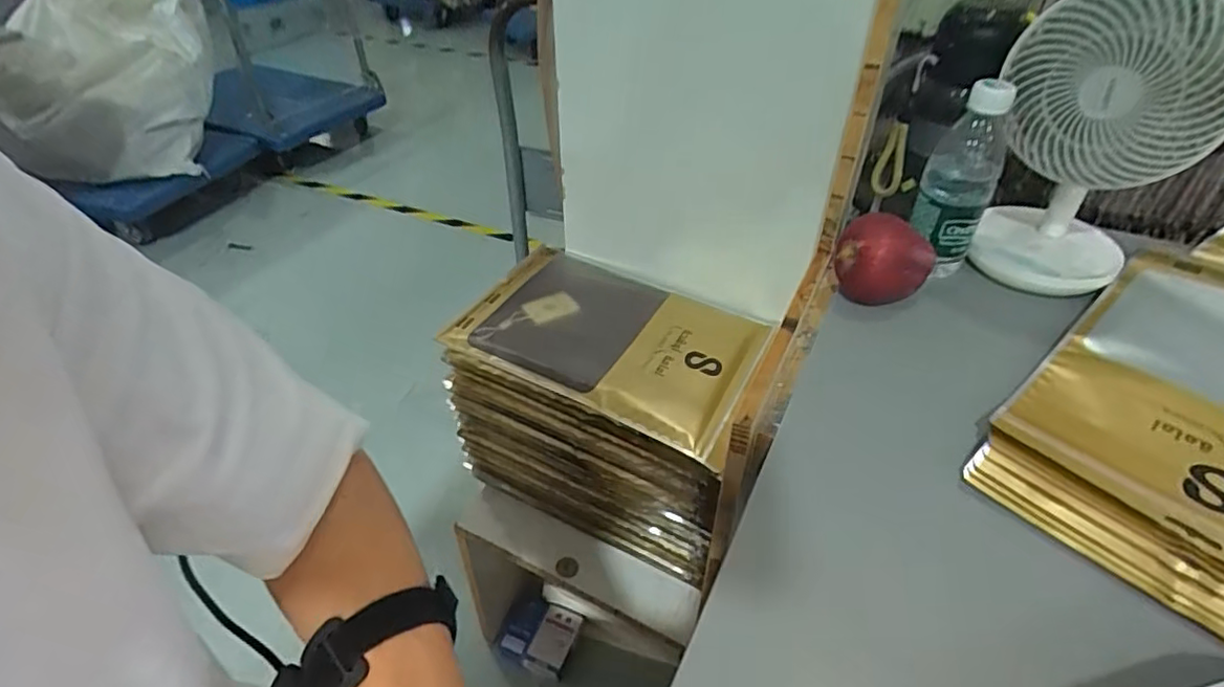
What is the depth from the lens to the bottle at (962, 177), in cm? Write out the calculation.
Edge pixels: (1008, 82), (931, 276)
Real size across the view ≈ 18.9 cm
Apparent size = √((1008 − 931)² + (276 − 82)²) = 209 px
Focal length ≈ 630 px
Distance = focal length × real size / apparent size = 630 × 18.9 / 209 = 57.0 cm
